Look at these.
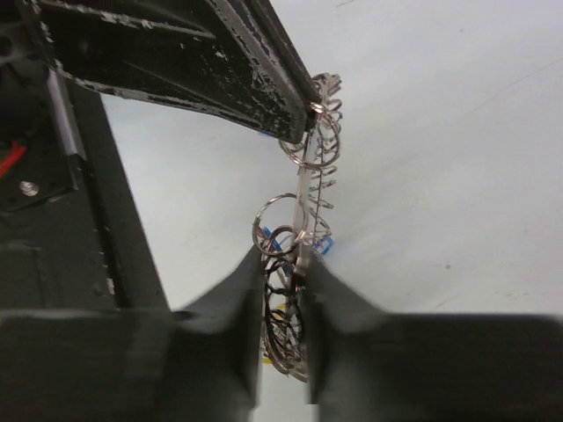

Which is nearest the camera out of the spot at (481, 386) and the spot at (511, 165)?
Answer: the spot at (481, 386)
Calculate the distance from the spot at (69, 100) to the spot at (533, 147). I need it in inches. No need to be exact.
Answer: 20 inches
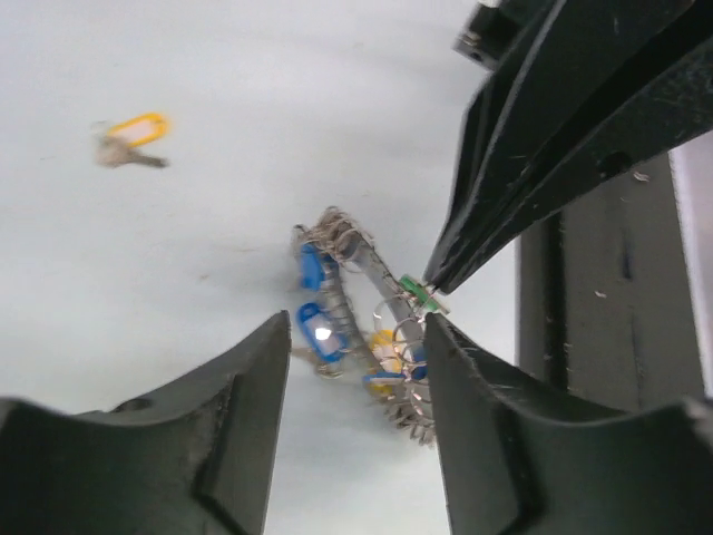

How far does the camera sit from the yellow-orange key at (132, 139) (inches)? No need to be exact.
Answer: 14 inches
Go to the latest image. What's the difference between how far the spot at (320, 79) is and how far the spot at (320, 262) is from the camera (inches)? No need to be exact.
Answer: 6 inches
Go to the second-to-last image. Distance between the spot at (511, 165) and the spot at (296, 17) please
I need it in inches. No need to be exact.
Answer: 12 inches
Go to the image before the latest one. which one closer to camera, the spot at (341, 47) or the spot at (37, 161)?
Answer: the spot at (37, 161)
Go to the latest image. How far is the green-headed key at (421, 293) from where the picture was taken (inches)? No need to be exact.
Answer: 8 inches
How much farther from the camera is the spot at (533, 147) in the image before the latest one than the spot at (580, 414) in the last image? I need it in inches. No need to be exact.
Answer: 11 inches
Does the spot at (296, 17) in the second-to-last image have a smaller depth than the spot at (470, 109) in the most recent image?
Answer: no
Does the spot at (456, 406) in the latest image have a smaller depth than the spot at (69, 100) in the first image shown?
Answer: yes
